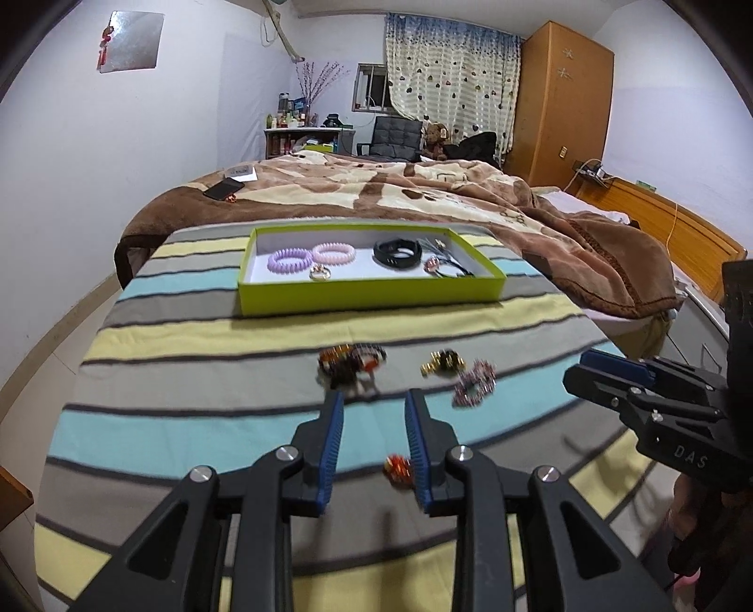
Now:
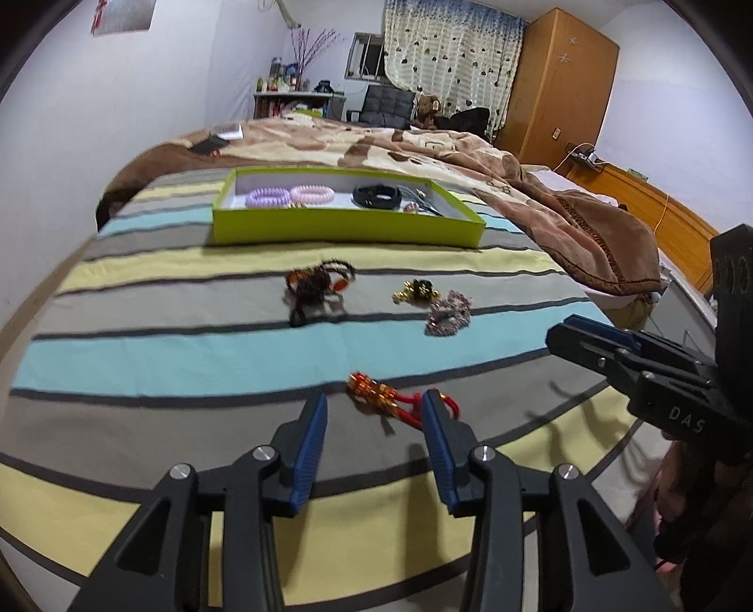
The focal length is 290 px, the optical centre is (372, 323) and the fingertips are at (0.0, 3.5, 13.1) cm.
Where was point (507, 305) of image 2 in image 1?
[528, 363]
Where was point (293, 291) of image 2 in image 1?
[326, 371]
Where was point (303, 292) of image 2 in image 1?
[337, 374]
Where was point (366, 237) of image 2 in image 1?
[391, 304]
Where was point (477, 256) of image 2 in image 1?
[498, 312]
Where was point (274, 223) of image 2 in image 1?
[300, 295]
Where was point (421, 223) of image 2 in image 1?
[444, 286]
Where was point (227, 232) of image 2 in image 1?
[254, 305]
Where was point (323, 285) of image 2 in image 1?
[355, 367]
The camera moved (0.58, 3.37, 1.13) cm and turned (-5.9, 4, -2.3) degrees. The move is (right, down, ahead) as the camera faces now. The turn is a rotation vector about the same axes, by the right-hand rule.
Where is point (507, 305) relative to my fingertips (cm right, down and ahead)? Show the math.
Match in image 1: (528, 363)
Lens distortion: too large to triangulate
Depth ≈ 23.8 cm
Right of the camera ≈ 11.9 cm
Down from the camera ≈ -1.6 cm
Offset = (right, down, depth) − fingertips = (11.9, -1.6, 23.8) − (0.0, 3.5, 13.1) = (11.9, -5.1, 10.7) cm
Between the fingers? no
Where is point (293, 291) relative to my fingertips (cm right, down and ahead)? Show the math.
Match in image 1: (326, 371)
Lens distortion: small
With the camera's turn undone = (326, 371) rotated by (5.9, -4, 2.3) degrees = (304, 339)
Disparity in y = 339 − 291 = 48 px
Pixels from centre = 339 − 323 = 16 px
Depth = (focal length × move down − pixels from centre × move ahead) / disparity = (290 × 3.37 − 16 × 1.13) / 48 = (977.3 − 18.08) / 48 = 959.22 / 48 = 20.0 cm
Right of the camera ≈ -5.6 cm
Down from the camera ≈ -2.3 cm
Offset = (right, down, depth) − fingertips = (-5.6, -2.3, 20.0) − (0.0, 3.5, 13.1) = (-5.6, -5.8, 6.9) cm
Between the fingers? no
